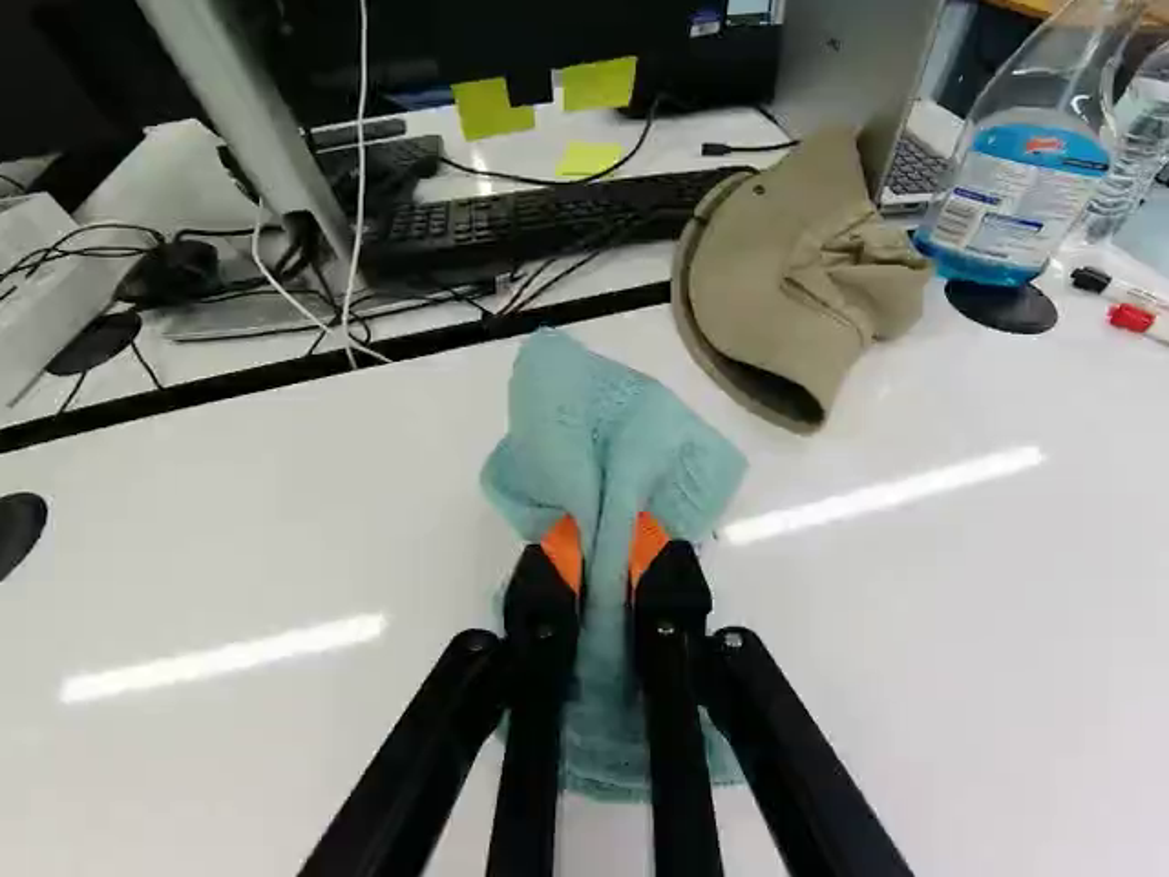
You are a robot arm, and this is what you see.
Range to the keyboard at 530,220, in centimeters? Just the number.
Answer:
42.9
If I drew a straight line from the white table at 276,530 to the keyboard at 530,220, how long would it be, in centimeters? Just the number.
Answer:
34.7
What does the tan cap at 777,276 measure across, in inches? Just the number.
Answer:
8.4
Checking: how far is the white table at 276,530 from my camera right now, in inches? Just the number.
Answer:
11.2
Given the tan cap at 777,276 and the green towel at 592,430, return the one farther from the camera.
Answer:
tan cap
